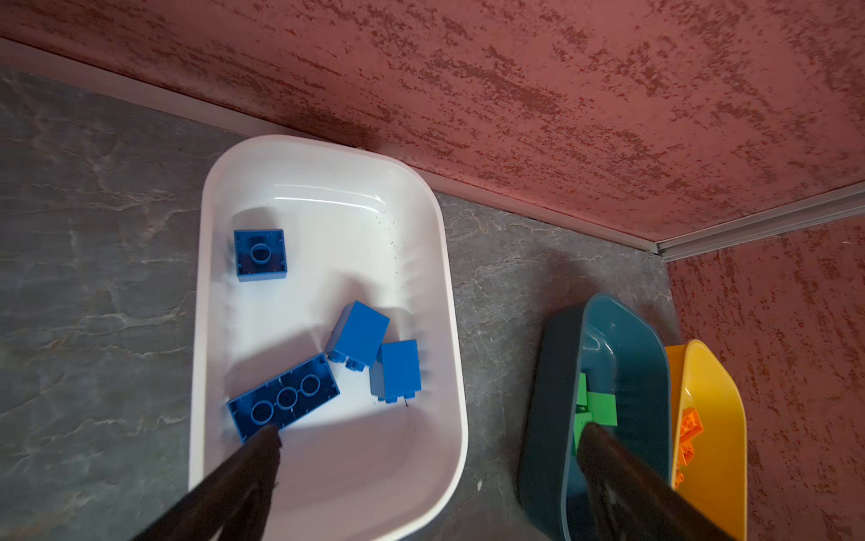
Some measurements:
[request] Toward which side of the picture must the green brick at (602,402) be pushed to come into line with the gripper?
[reply] left
[request] Which way across the photo must the blue brick at (280,401) be dragged so that it reaches the green brick at (602,402)? Answer right or left.
[reply] right
[request] If the white bowl at (374,459) stays put, does the green brick at (602,402) need a nudge closer to the camera or farther from the camera to meet it?
[reply] closer
[request] Is the green brick at (602,402) sitting left or right of the white bowl at (374,459) in the photo?
[reply] right
[request] For the blue brick at (280,401) to reach the green brick at (602,402), which depth direction relative to the camera is needed: farther or closer?
[reply] farther
